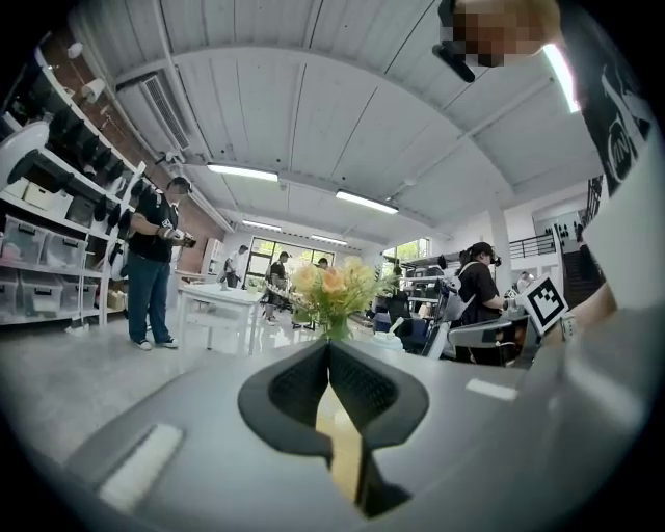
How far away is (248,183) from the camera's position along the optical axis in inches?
119.99

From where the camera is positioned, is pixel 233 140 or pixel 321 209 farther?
pixel 321 209

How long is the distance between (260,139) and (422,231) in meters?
4.430

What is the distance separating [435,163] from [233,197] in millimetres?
4579

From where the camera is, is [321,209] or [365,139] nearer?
[365,139]

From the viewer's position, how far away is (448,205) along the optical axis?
2.730m

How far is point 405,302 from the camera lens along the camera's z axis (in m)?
2.460

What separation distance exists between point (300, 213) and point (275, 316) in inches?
116.68

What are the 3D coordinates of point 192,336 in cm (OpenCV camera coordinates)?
(-187.8, 100.5, 165.3)

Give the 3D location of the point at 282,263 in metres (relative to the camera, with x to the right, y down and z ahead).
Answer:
(-1.058, -0.008, 3.490)

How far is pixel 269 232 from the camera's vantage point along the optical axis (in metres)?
4.989

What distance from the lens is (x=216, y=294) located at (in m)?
1.040

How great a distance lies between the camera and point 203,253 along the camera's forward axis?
417.6cm

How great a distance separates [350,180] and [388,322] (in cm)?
266.7

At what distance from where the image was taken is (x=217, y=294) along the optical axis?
1045mm

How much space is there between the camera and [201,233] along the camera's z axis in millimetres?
3873

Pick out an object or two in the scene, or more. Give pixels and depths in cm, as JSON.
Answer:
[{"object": "flowers", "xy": [330, 291], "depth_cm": 21.2}]

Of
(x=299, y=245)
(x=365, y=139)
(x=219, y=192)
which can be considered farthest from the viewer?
(x=299, y=245)
